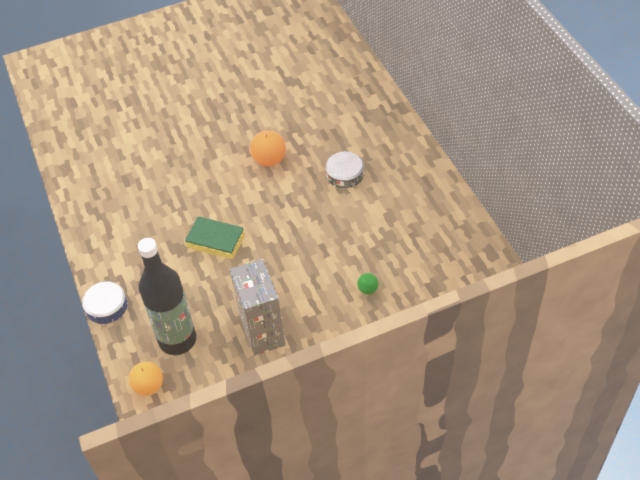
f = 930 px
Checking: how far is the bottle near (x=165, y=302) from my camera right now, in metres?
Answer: 1.66 m
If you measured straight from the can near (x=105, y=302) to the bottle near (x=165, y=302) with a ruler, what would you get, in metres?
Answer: 0.24 m
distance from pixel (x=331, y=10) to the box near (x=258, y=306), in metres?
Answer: 1.05 m
